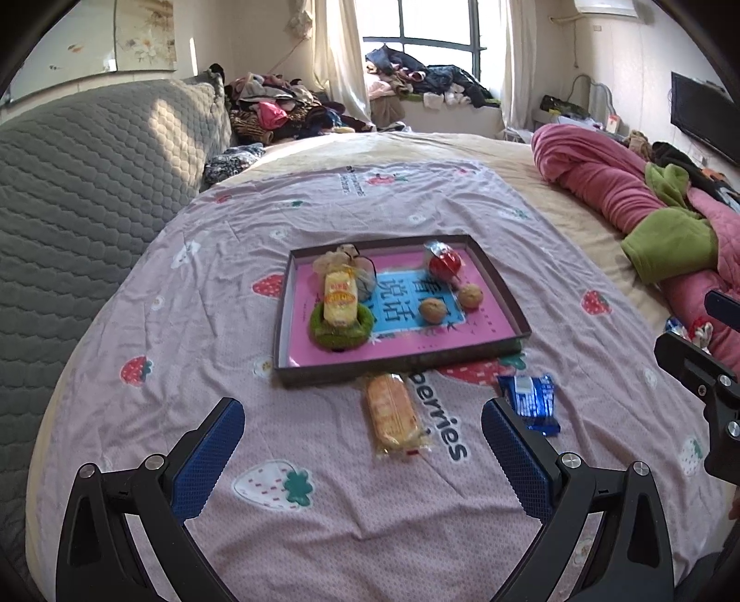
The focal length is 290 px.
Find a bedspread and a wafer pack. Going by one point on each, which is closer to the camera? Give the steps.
Bedspread: at (324, 533), depth ~ 18.8 cm
Wafer pack: at (392, 412), depth ~ 25.5 cm
Depths: 18.8 < 25.5
Closer to the camera: bedspread
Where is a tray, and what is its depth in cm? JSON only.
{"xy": [503, 304], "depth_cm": 36.5}
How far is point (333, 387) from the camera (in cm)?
30.7
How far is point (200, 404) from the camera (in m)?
0.28
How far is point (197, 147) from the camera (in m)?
0.90
